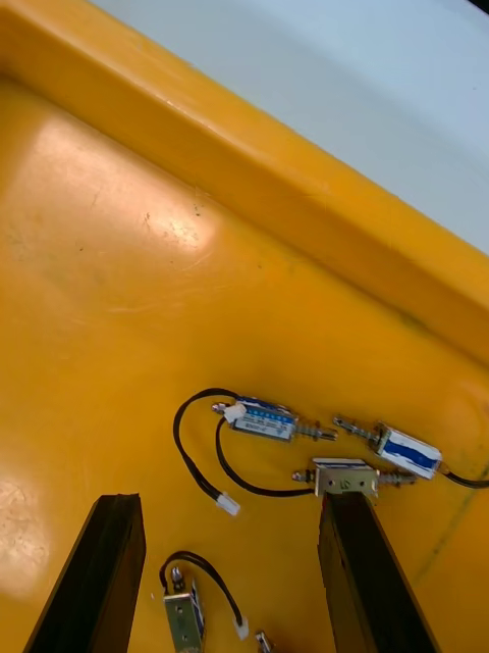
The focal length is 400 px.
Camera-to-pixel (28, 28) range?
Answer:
I'd estimate 123 mm.
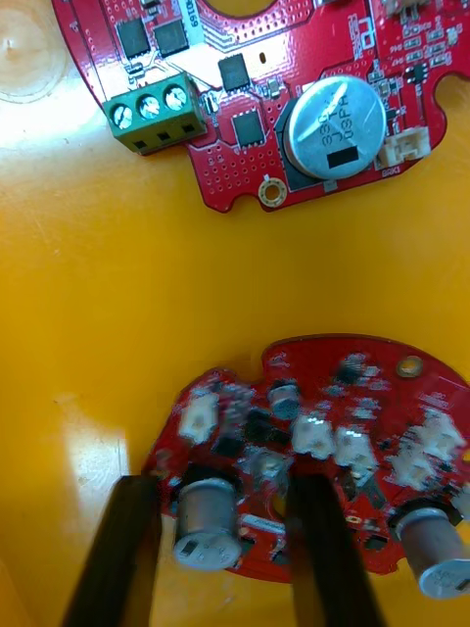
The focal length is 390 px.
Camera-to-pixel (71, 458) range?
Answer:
I'd estimate 106 mm.
